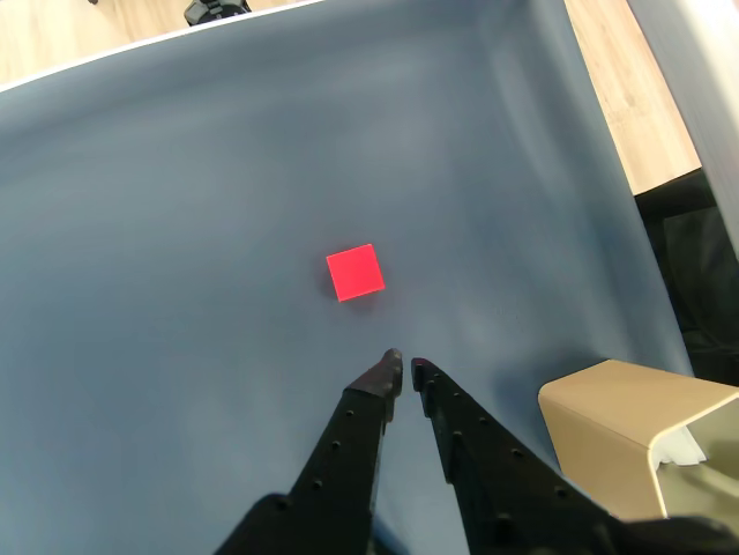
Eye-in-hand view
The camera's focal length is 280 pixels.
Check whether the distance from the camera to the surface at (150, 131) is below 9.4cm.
no
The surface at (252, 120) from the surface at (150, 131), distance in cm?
7
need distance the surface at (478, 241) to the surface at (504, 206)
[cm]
3
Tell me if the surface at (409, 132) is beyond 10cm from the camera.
yes
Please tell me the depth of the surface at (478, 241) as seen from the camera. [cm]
22
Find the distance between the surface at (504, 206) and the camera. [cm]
22
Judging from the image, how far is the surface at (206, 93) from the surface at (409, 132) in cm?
15
